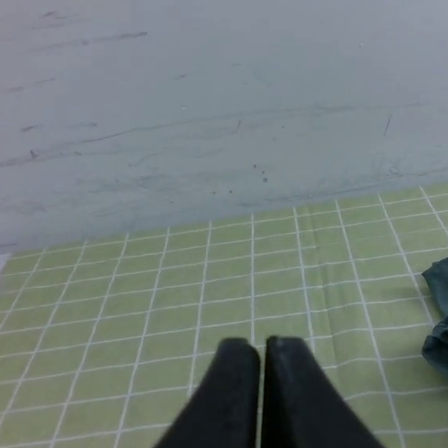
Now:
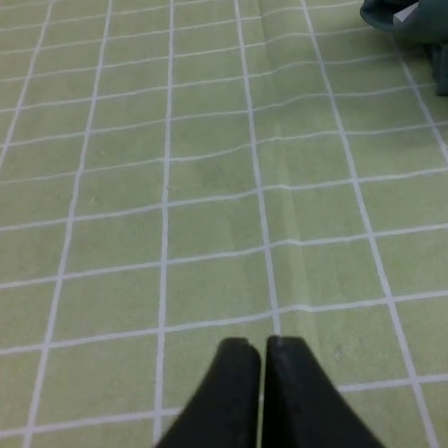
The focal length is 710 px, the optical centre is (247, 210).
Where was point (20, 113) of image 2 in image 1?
[121, 436]
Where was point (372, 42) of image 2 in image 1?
[434, 372]
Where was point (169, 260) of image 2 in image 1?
out of view
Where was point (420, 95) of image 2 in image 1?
out of view
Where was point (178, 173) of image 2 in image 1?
out of view
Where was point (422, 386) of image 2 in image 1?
out of view
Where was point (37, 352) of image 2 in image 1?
out of view
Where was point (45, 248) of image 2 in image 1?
out of view
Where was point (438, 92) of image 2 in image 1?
out of view
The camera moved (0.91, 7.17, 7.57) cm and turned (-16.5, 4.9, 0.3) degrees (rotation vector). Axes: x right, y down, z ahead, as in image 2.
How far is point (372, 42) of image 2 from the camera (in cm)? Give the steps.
In image 1: (434, 372)
Lens distortion: small
Without the rotation = (434, 372) rotated by (16.5, -4.9, -0.3) degrees = (367, 163)
Disparity in y = 163 - 42 = 121 px
Pixels from centre = 163 - 210 = -47 px
Depth = (focal length × move down - pixels from centre × move ahead) / disparity = (710 × 7.17 - (-47) × 7.57) / 121 = (5090.7 - (-355.79)) / 121 = 5446.49 / 121 = 45.0 cm
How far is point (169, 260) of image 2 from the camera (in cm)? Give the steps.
In image 1: out of view, so can't triangulate
Depth by eye ≈ 32.7 cm
